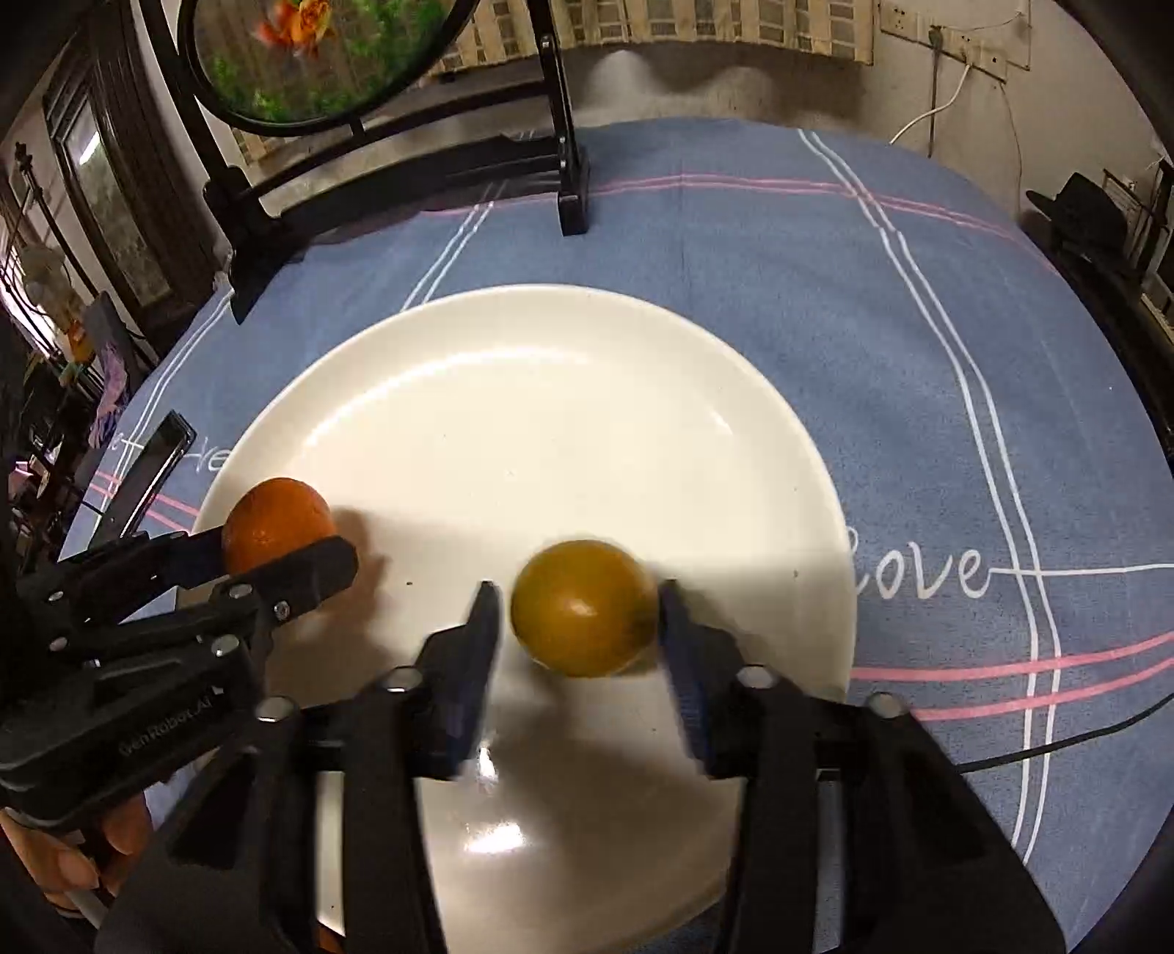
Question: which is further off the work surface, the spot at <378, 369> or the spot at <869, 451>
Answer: The spot at <378, 369>.

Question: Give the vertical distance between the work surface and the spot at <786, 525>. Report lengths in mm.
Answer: 23 millimetres.

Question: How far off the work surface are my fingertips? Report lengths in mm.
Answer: 19 millimetres.

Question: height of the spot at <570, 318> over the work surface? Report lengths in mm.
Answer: 29 millimetres.

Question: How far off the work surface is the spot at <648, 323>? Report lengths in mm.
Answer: 32 millimetres.

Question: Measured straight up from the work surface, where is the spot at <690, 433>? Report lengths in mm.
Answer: 15 millimetres.

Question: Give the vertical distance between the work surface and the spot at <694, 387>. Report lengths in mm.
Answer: 23 millimetres.

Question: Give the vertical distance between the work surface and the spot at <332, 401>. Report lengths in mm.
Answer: 30 millimetres.

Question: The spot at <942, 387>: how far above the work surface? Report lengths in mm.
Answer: 0 millimetres.

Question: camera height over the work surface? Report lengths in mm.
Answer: 146 millimetres.

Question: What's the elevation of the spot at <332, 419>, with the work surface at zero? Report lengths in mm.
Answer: 26 millimetres.

